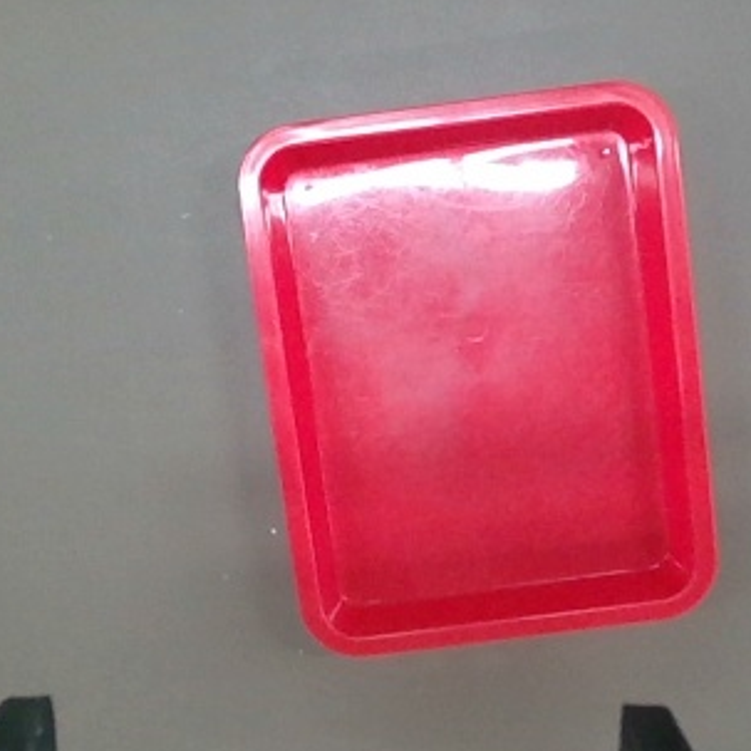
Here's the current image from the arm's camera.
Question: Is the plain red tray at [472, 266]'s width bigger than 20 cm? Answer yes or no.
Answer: yes

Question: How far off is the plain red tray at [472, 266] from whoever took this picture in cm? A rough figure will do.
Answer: 61

